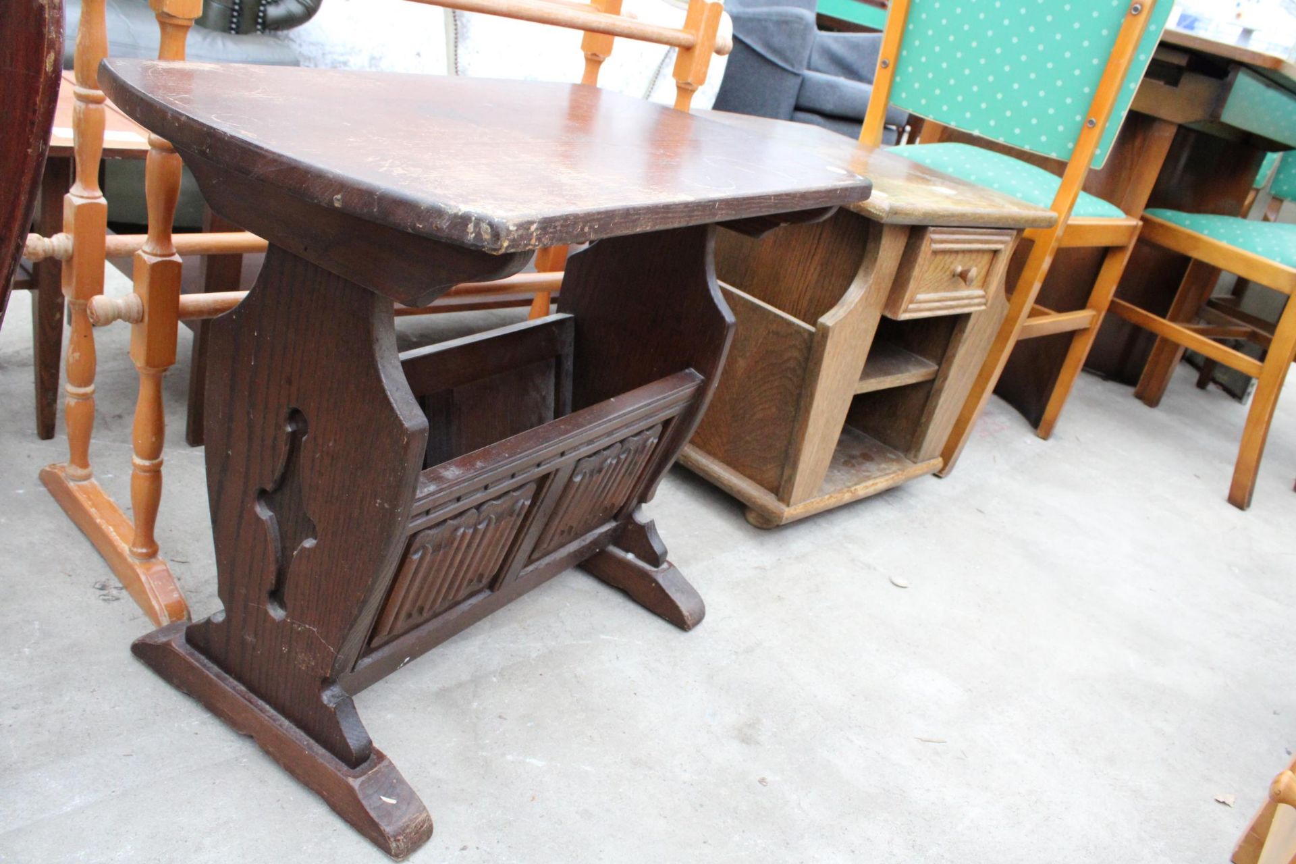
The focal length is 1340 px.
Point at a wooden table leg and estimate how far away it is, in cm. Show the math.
Position in the image: (632, 350)
Endpoints: (648, 233), (652, 610)
Size in the image = sqrt((652 - 648)^2 + (610 - 233)^2) = 377 px
Real size: about 43.3 cm
Depth = focal length * real size / size in the image = 1340 * 43.3 / 377 = 153.9 cm
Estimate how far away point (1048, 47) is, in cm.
186.5
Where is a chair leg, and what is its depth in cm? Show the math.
Position in the image: (49, 297)
Endpoints: (44, 439), (55, 157)
Size in the image = sqrt((55 - 44)^2 + (439 - 157)^2) = 282 px
Real size: about 32.6 cm
Depth = focal length * real size / size in the image = 1340 * 32.6 / 282 = 154.9 cm
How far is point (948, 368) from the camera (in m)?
1.955
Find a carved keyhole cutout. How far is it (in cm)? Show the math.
Position in the image: (285, 511)
Endpoints: (277, 618), (295, 408)
Size in the image = sqrt((295 - 277)^2 + (618 - 408)^2) = 211 px
Real size: about 18.5 cm
Depth = focal length * real size / size in the image = 1340 * 18.5 / 211 = 117.5 cm
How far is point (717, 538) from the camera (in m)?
1.802
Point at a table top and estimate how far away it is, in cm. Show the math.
Position in the image: (473, 153)
Endpoints: (105, 91), (862, 194)
Size in the image = sqrt((862 - 105)^2 + (194 - 91)^2) = 764 px
Real size: about 61.7 cm
Depth = focal length * real size / size in the image = 1340 * 61.7 / 764 = 108.2 cm
